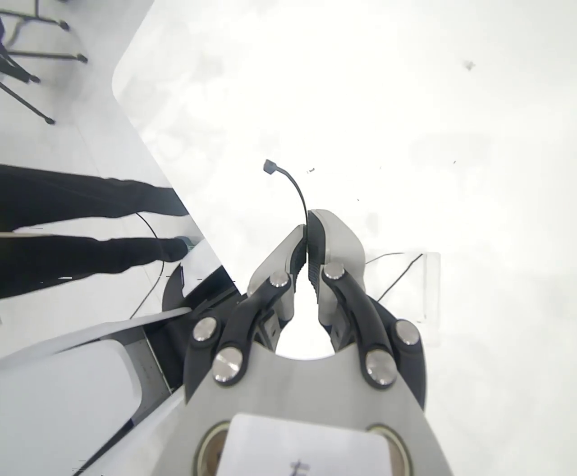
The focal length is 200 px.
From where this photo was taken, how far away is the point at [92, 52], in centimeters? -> Somewhere near 165.9 cm.
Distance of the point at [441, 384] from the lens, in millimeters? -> Estimated at 225 mm.
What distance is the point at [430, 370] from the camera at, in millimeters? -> Maybe 229 mm.
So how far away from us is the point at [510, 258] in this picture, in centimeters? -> It's roughly 20.6 cm from the lens.
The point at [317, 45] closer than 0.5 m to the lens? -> yes
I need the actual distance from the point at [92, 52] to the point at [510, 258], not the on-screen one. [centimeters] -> Close to 285.9 cm.
